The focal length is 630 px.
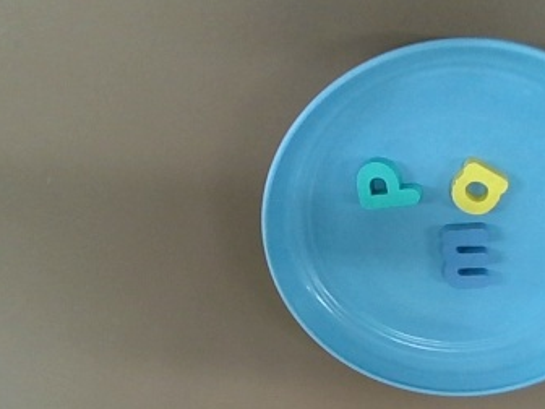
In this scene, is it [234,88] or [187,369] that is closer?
[234,88]

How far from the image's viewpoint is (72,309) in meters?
0.408

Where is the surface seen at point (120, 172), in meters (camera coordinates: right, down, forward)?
(-0.083, -0.017, 0.361)

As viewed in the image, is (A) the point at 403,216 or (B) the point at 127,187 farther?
(B) the point at 127,187

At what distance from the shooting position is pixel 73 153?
362mm

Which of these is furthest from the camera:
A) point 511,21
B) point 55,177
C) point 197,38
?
point 55,177

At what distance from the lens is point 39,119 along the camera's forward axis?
1.177 ft

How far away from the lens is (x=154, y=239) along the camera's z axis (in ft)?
1.225

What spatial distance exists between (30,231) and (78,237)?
0.031 metres

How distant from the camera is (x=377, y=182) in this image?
0.324 m

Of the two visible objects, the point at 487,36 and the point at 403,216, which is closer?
the point at 487,36

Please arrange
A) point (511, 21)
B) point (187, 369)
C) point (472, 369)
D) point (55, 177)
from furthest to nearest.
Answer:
1. point (187, 369)
2. point (55, 177)
3. point (472, 369)
4. point (511, 21)

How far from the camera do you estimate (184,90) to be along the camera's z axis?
334mm

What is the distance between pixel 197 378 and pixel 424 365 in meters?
0.150

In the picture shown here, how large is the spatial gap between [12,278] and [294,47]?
23.3 cm

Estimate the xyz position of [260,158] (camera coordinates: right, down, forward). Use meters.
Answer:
(-0.006, -0.024, 0.339)

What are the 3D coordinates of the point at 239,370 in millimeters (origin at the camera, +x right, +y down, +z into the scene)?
(-21, 107, 400)

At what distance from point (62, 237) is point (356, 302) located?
178 mm

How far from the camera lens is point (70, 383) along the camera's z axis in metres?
0.435

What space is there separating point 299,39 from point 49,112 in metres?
0.142

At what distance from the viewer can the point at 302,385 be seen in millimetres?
393

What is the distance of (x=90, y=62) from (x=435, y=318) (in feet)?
0.755

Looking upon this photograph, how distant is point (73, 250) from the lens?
0.389 metres
